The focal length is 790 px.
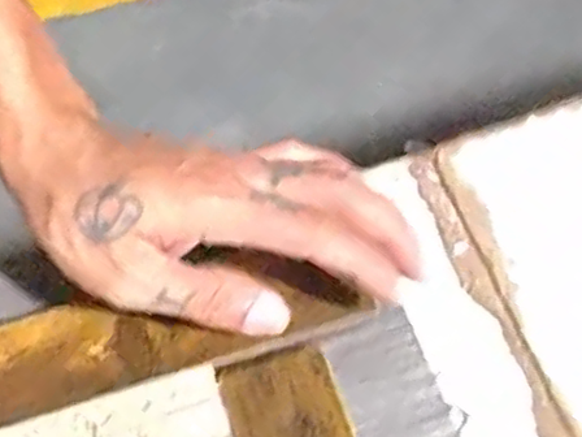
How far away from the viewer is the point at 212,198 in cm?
28.7

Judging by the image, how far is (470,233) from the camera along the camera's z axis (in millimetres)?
386

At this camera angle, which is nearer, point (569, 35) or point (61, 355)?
point (61, 355)

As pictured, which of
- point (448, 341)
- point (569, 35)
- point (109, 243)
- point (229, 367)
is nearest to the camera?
point (109, 243)

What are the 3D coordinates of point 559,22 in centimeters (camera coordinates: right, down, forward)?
(51.3, -37.4, 151.1)

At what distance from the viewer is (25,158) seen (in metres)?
0.305

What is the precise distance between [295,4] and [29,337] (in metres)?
1.299

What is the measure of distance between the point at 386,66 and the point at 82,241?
1.300 metres

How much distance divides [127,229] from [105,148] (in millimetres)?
39

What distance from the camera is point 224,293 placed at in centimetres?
30.1

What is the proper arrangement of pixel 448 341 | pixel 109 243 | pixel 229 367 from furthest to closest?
1. pixel 448 341
2. pixel 229 367
3. pixel 109 243

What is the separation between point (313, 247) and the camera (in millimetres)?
293

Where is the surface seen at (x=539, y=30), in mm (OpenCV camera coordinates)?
(476, -360, 1513)

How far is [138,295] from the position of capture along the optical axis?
11.44 inches

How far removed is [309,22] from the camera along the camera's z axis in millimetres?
1547

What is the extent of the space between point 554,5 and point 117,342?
4.589 feet

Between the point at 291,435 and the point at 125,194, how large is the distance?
114 mm

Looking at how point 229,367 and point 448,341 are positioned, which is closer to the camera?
point 229,367

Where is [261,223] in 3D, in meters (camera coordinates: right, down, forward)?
(-0.011, 0.002, 0.292)

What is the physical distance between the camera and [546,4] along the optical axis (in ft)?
4.993

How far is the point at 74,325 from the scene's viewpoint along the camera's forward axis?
1.086 feet

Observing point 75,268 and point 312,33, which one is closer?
point 75,268

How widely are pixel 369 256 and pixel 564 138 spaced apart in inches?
6.55
